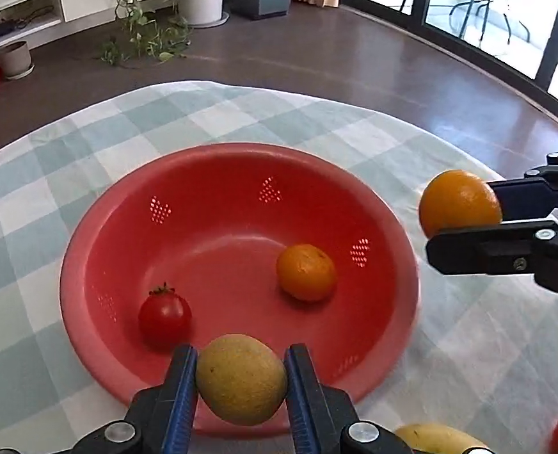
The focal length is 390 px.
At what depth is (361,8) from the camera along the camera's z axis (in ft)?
7.568

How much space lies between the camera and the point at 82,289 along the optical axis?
7.31 inches

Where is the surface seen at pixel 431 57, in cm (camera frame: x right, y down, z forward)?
(83.7, -91.9, 189.1)

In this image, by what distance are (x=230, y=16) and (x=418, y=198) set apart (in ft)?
6.783

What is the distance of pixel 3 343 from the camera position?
208 millimetres

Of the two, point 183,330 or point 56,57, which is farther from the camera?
point 56,57

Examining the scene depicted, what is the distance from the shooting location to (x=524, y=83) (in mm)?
1725

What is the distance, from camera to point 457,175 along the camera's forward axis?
6.09 inches

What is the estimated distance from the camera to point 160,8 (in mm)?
1847

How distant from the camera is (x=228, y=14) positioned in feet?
6.570

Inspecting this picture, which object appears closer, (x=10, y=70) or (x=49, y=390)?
(x=49, y=390)

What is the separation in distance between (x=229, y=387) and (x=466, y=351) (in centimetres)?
20.0

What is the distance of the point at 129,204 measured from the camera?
9.35 inches

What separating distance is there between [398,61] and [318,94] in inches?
25.24

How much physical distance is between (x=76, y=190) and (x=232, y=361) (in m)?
0.275

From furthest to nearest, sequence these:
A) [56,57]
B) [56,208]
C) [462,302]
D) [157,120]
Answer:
[56,57] > [157,120] > [56,208] > [462,302]

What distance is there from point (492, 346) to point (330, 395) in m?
0.202

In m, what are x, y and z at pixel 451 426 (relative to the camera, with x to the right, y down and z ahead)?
(0.108, 0.118, 0.202)

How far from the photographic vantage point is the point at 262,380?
0.338 ft

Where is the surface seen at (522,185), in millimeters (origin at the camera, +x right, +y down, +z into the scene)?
(111, -21, 155)

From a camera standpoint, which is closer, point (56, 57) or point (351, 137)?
point (351, 137)

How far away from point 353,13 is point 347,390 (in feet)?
8.572

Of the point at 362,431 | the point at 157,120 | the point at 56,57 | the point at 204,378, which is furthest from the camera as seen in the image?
the point at 56,57
